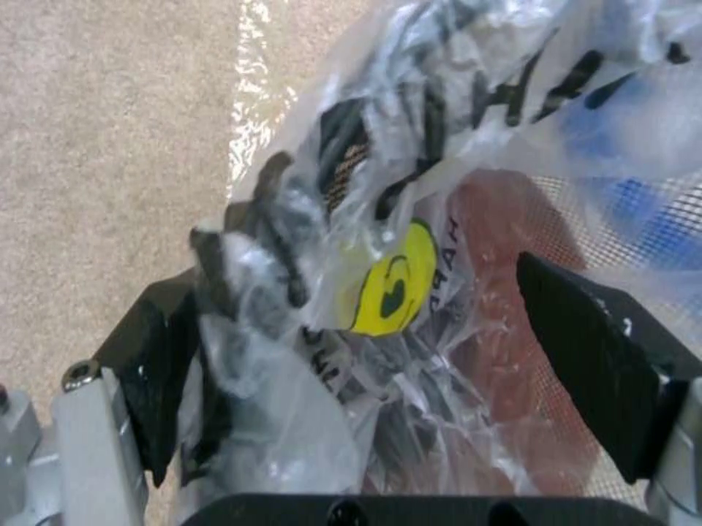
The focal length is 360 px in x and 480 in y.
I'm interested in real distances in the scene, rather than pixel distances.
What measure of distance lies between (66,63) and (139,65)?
0.207ft

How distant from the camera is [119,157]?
0.325 metres

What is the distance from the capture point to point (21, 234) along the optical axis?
30.6 centimetres

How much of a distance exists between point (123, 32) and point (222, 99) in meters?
0.098

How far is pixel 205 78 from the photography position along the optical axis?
329mm

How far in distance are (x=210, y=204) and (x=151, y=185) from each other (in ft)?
0.185

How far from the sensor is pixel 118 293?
12.56 inches

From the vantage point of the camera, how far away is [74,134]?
0.319m

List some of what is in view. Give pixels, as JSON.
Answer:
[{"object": "bunched bag liner", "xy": [352, 294]}]

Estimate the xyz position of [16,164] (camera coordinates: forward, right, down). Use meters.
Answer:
(0.309, -0.291, -0.063)

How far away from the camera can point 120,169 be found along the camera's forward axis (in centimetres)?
32.5

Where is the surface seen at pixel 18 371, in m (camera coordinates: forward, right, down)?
(0.302, -0.283, 0.072)

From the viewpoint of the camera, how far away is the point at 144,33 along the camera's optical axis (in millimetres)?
322

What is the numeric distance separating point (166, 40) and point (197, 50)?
28 mm

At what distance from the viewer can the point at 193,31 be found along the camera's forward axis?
32.7cm
